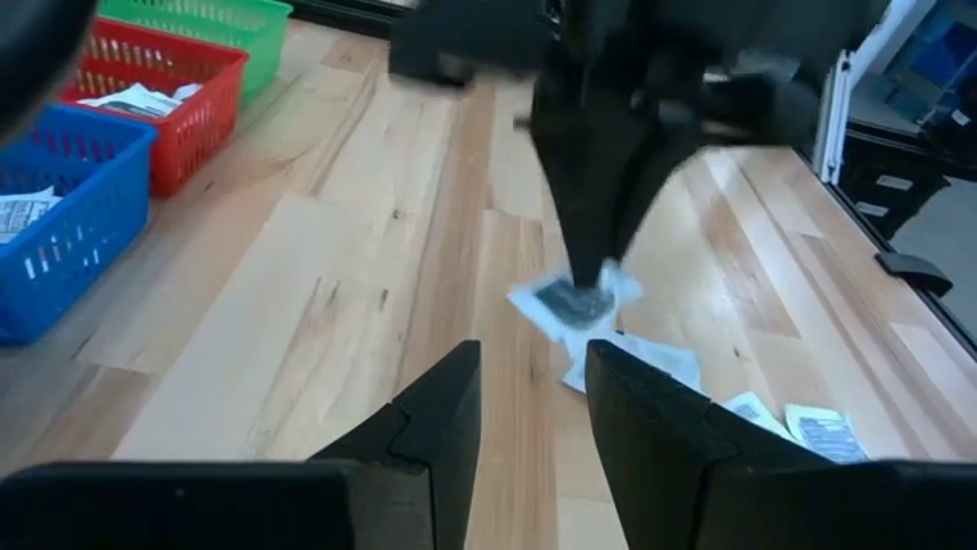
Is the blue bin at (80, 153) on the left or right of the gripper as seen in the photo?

Hmm, left.

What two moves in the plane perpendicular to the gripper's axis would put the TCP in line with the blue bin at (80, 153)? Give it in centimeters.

Move the gripper 22 centimeters left and 3 centimeters up.

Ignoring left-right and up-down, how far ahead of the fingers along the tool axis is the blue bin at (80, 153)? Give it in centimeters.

About 16 centimeters along the axis.

